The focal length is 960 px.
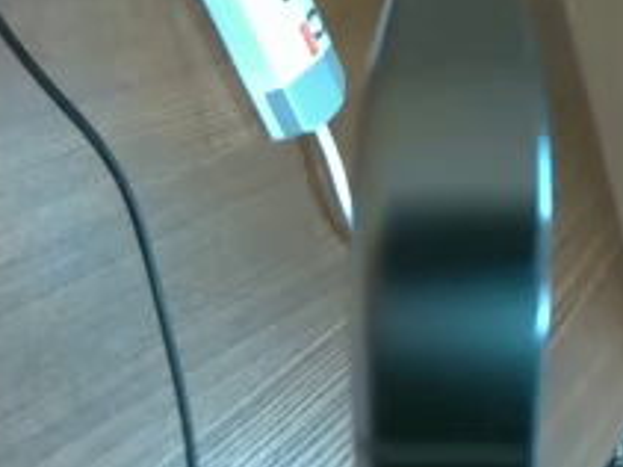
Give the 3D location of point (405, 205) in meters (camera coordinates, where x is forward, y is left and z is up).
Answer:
(0.053, -0.005, 0.002)

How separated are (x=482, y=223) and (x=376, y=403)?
0.013 meters

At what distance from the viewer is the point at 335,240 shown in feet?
1.893

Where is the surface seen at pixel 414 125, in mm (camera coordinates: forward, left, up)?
(55, -6, 6)

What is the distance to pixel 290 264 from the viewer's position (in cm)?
54.6

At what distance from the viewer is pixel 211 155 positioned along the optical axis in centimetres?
50.9

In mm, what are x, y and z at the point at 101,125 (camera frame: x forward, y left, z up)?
(460, 95, 50)

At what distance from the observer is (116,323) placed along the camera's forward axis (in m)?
0.456

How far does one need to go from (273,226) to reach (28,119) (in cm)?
15.4

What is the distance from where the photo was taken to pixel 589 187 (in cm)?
85.3

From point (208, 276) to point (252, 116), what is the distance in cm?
9.4

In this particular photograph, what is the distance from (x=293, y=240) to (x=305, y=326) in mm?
49

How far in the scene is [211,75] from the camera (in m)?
0.514

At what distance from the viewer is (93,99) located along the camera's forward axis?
0.457 meters

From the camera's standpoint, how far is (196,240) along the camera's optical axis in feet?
1.630

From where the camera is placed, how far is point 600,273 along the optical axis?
2.814ft
